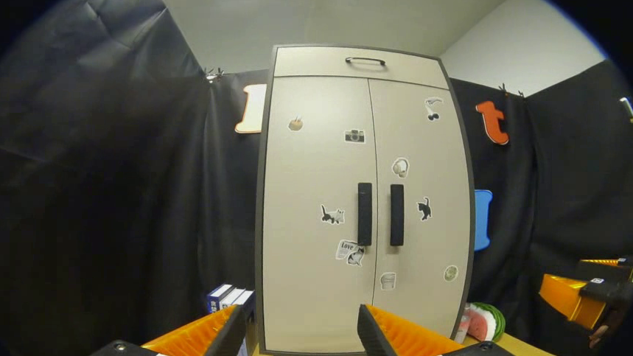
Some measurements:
> I'd like the distance from the camera to the spot at (359, 121).
~52.5 cm.
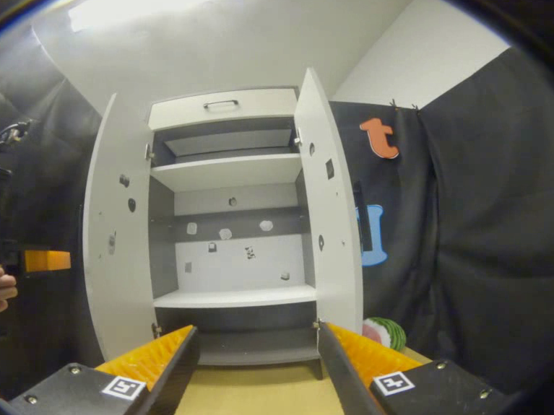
> I'd like the distance from the camera to the spot at (334, 105).
~111.3 cm.
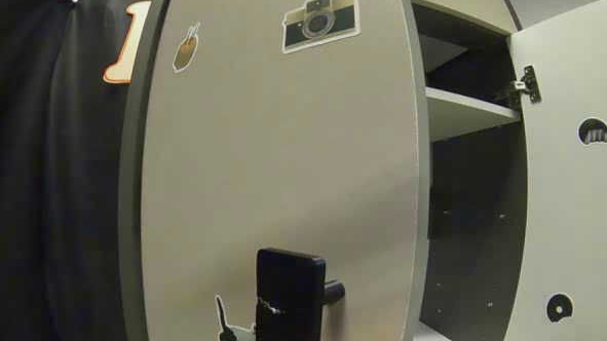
> I'd like the distance from the camera to the spot at (230, 146).
~18.8 cm.
